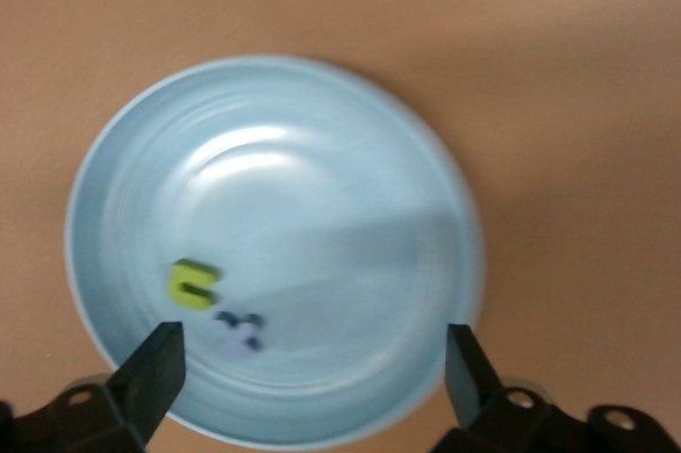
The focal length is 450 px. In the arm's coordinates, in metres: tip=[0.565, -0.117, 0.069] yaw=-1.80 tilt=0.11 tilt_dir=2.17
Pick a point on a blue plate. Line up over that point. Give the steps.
Blue plate: pixel (276, 171)
Where the gripper would land: (333, 275)
Gap right in the image: about -0.028 m
Gap up in the image: about 0.055 m
Image right, in the arm's axes = (cos(yaw), sin(yaw)) = (cos(-1.80), sin(-1.80)) = (-0.227, -0.974)
Image up, in the arm's axes = (-sin(yaw), cos(yaw)) = (0.974, -0.227)
Move = gap right * image right + gap up * image up = -0.028 * (-0.227, -0.974) + 0.055 * (0.974, -0.227) = (0.060, 0.015) m
Target = tip + move = (0.565, -0.117) + (0.060, 0.015) = (0.625, -0.102) m
Length of the move = sqrt(0.060^2 + 0.015^2) = 0.062 m
Lined up to begin with (within 0.02 m)? 0.062 >= 0.02, so no
